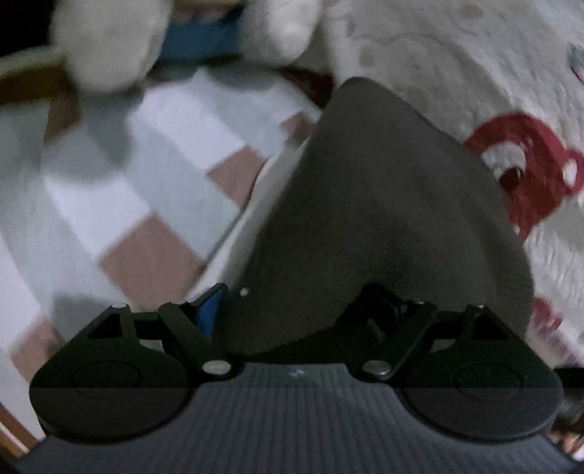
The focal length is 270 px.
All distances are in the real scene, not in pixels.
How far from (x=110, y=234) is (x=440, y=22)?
1.480 ft

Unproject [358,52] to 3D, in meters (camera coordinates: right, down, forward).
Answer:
(0.095, -0.260, 0.332)

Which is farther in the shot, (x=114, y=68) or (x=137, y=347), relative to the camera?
(x=114, y=68)

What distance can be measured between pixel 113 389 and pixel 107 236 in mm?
169

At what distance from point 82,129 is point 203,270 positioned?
182 millimetres

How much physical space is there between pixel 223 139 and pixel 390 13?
294 millimetres

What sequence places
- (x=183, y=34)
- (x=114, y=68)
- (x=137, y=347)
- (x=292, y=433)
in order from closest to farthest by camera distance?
(x=292, y=433) < (x=137, y=347) < (x=114, y=68) < (x=183, y=34)

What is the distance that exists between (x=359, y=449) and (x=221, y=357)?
0.144 ft

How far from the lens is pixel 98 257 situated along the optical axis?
16.7 centimetres

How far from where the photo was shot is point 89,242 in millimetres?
167

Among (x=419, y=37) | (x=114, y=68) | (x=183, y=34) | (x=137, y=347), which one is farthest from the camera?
(x=419, y=37)

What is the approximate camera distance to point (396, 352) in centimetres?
6.7

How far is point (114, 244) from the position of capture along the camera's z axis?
0.180 meters

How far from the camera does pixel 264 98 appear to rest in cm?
33.6

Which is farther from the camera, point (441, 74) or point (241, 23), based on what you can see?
point (441, 74)

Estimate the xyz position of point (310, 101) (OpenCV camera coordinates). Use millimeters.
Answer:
(26, -198, 390)

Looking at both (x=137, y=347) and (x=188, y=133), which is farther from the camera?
(x=188, y=133)

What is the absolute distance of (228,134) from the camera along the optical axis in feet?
0.925

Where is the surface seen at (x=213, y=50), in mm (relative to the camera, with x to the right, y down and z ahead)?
(-92, -209, 260)

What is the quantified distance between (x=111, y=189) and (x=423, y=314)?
23.4 centimetres

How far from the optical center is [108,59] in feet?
0.471

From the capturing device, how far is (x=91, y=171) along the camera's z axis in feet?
0.611

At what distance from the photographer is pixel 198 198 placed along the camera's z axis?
235mm
